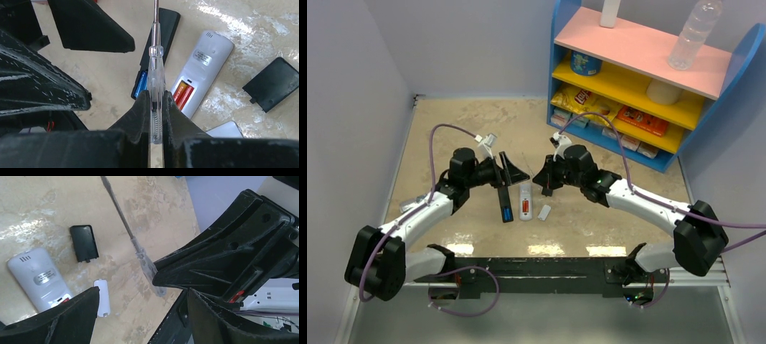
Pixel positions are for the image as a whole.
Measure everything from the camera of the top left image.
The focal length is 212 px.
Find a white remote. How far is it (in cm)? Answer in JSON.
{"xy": [203, 63], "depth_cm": 26.6}
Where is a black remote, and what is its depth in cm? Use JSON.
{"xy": [168, 24], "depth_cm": 30.7}
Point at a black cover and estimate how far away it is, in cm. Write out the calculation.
Pixel: (274, 83)
Edge pixels: (252, 103), (293, 68)
Span in the image = sqrt((293 - 252)^2 + (103 - 68)^2) = 54 px
Actual span ≈ 5.9 cm
Depth = focal length * actual span / span in the image = 212 * 5.9 / 54 = 23.2 cm
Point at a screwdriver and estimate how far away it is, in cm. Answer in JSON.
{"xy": [155, 59], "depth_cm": 13.9}
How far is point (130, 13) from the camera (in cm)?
36.3
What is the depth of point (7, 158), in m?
0.032
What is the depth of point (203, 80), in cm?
26.8
